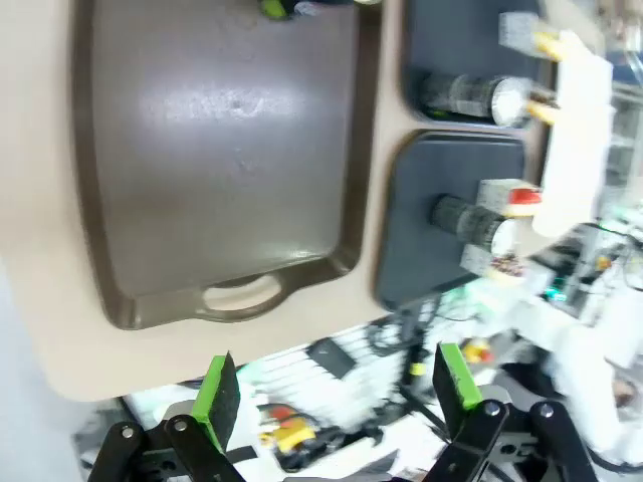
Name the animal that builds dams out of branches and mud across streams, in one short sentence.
Beavers build dams out of branches and mud.
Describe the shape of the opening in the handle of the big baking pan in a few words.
A rounded, elongated slot
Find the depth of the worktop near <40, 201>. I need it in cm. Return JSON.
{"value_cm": 24.2}
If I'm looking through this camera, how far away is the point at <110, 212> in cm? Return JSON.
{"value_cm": 28.0}
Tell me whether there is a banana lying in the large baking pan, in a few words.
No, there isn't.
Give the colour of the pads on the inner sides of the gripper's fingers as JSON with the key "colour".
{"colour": "green"}
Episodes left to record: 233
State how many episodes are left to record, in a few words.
233 episodes
